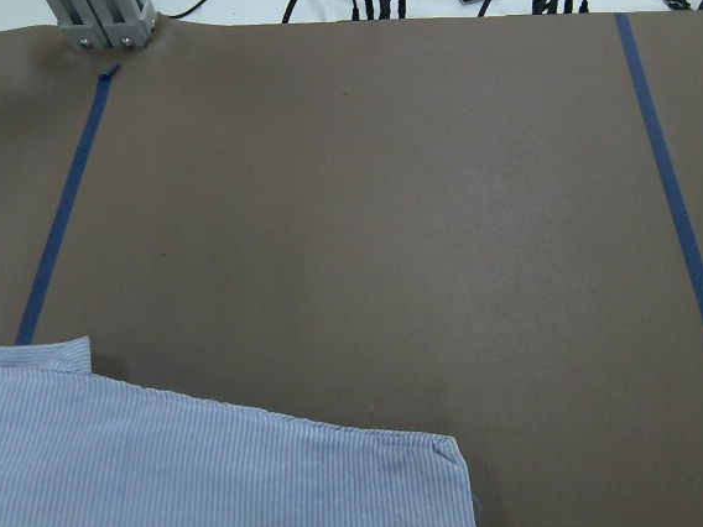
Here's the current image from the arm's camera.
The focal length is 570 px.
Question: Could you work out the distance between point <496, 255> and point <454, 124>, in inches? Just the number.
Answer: 4.3

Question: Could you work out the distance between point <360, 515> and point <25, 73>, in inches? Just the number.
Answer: 16.3

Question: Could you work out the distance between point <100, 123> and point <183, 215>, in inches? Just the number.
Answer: 4.4

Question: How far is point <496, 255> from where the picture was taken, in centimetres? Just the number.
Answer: 35.0

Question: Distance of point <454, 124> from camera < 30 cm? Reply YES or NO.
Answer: NO

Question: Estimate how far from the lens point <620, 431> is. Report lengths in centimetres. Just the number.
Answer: 29.6

